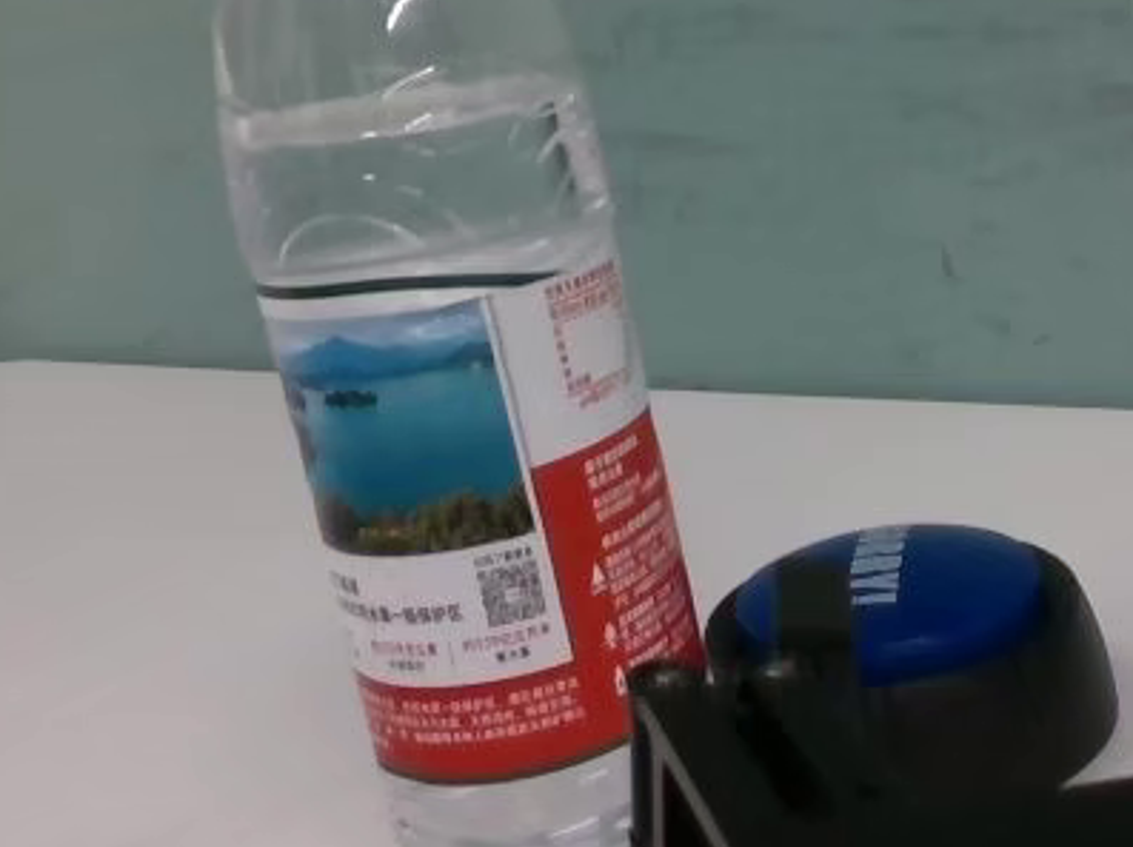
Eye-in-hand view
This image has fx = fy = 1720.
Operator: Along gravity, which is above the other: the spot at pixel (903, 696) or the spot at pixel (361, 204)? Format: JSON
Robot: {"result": "spot at pixel (361, 204)"}
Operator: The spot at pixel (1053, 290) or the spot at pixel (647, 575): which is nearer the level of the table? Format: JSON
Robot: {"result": "spot at pixel (1053, 290)"}
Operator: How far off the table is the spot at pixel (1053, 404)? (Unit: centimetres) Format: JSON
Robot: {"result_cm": 0.0}
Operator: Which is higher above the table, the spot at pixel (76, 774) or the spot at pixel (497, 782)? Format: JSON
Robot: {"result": "spot at pixel (497, 782)"}
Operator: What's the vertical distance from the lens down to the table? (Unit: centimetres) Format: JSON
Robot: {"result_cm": 17.6}
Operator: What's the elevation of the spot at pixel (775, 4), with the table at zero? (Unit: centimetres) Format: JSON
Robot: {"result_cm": 14.0}
